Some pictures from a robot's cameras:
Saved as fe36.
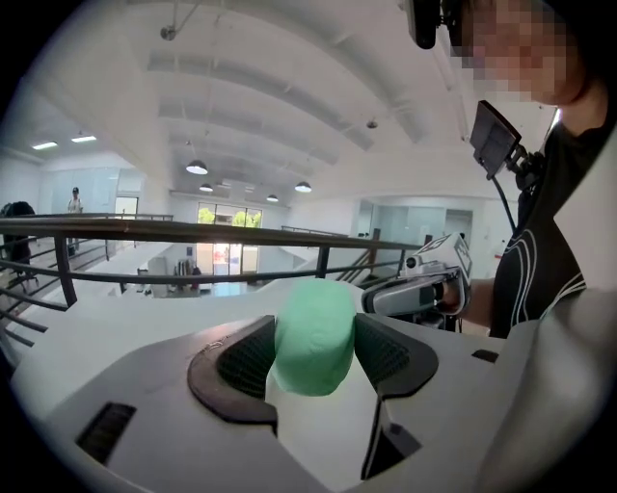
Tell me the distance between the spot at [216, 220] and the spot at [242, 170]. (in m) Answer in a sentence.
They're about 2.47 metres apart.

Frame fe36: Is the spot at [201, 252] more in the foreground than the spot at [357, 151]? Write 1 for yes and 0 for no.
0

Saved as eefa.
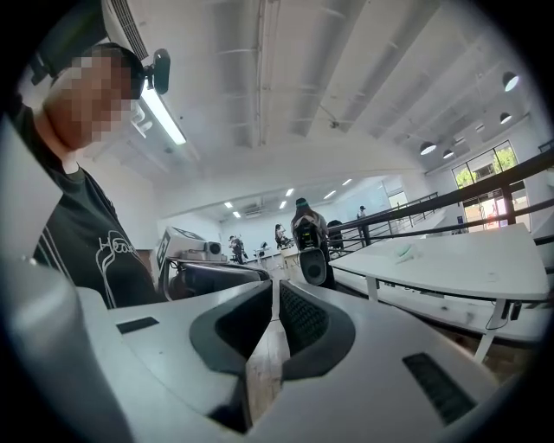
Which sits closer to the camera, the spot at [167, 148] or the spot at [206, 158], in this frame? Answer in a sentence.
The closer one is the spot at [167, 148].

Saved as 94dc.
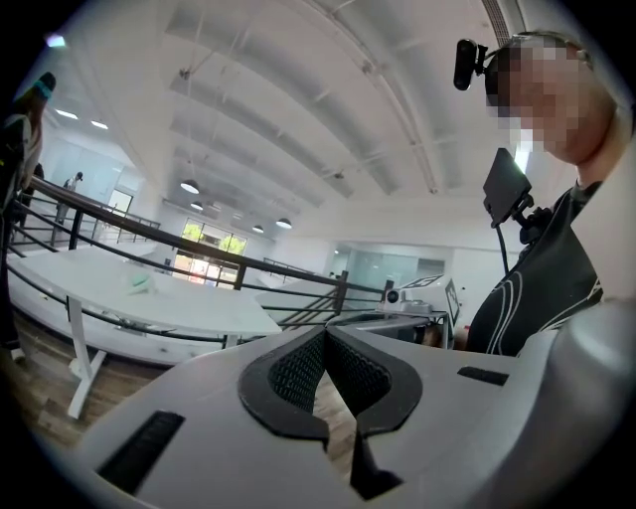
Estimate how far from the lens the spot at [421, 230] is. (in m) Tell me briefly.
2.99 metres or so.

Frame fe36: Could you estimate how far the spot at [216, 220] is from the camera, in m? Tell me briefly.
5.81 metres.

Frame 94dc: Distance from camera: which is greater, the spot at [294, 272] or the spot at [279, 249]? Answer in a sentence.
The spot at [279, 249] is further away.

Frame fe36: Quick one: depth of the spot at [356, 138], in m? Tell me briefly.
Somewhere near 3.18 metres.

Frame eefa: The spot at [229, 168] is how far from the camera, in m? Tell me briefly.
Roughly 2.78 metres.

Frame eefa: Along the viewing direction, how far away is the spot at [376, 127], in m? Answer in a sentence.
I'd say 3.01 metres.

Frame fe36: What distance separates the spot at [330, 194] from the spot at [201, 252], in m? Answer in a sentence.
That's roughly 6.16 metres.

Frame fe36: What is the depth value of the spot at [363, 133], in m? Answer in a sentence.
The depth is 2.97 metres.

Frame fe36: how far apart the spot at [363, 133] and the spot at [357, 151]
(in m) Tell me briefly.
Straight line: 0.91 metres.

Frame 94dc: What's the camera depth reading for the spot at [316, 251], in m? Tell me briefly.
5.28 metres, roughly.

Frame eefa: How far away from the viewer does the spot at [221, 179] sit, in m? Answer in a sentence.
It's about 2.74 metres away.

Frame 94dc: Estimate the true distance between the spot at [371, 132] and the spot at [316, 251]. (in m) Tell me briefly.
Looks like 3.90 metres.

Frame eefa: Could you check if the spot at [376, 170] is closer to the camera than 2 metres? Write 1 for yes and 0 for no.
0

